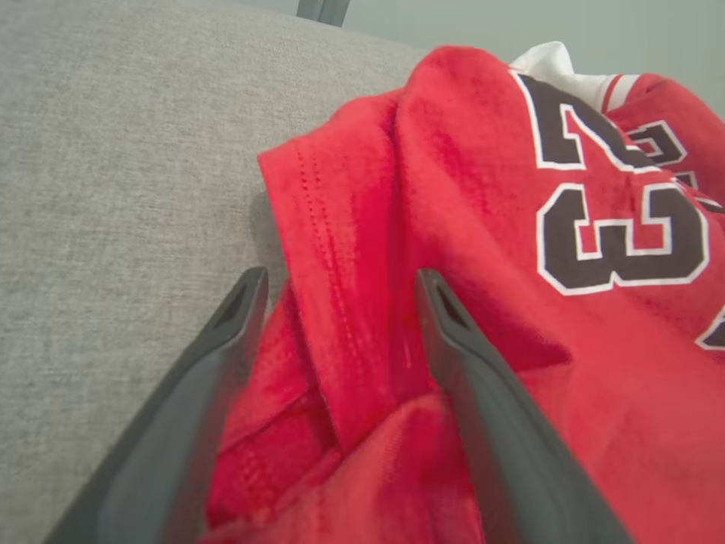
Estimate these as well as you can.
Depth reading at pixel <659, 236>? No need to be exact. Answer in a sentence. -> Along the camera's viewing axis, pixel <659, 236> is 6 inches out.
Which is closer to where the photo was taken from, pixel <578, 24> or pixel <61, 254>? Answer in a sentence. -> Between pixel <578, 24> and pixel <61, 254>, the one more in the foreground is pixel <61, 254>.
Which object lies further away from the lens, pixel <247, 255> or pixel <48, 354>? Answer in a sentence. -> Of pixel <247, 255> and pixel <48, 354>, the one farther from the camera is pixel <247, 255>.
Estimate the distance that separates pixel <578, 24> and pixel <48, 354>. No need to be exact. Answer in a sentence. -> The vector from pixel <578, 24> to pixel <48, 354> has a length of 32 inches.
Need to know the nearer one: pixel <645, 139> or pixel <457, 319>. Answer in a sentence. -> Checking pixel <645, 139> against pixel <457, 319>, the one with less depth is pixel <457, 319>.
